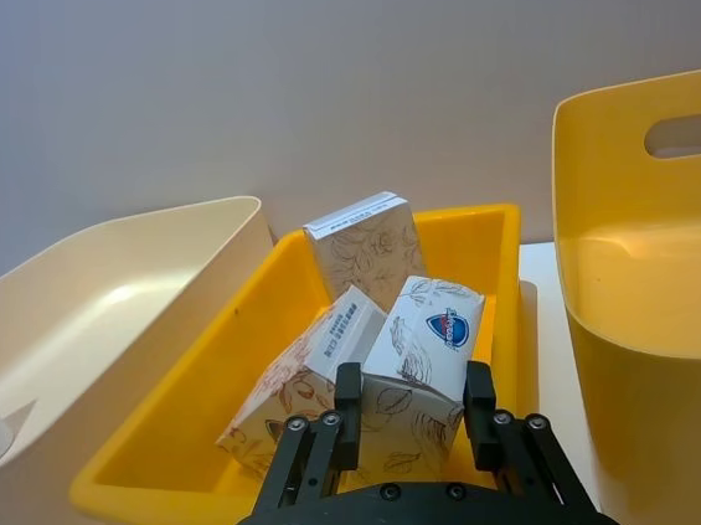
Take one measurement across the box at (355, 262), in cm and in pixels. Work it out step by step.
Real span ≈ 6.2 cm
Edge pixels: (322, 275), (418, 239)
Span in the image = √((418 - 322)² + (275 - 239)²) = 103 px
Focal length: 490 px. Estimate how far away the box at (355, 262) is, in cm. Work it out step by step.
Depth = focal length · real span / span in the image = 490 · 6.2 / 103 = 29.5 cm
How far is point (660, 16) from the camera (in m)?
0.315
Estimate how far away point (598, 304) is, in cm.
32.7
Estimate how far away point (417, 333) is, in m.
0.173
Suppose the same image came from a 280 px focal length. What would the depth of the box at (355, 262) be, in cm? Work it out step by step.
Depth = focal length · real span / span in the image = 280 · 6.2 / 103 = 16.9 cm
